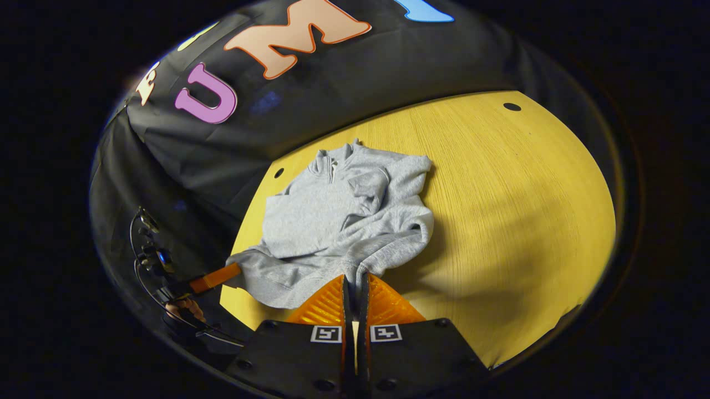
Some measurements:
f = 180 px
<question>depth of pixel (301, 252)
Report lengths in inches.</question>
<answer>Somewhere near 11.8 inches.</answer>
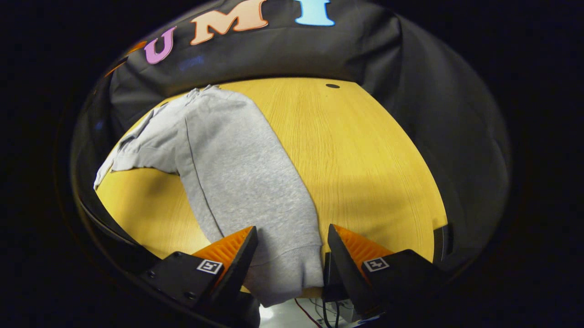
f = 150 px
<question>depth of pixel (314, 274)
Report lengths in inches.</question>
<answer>Somewhere near 4.3 inches.</answer>
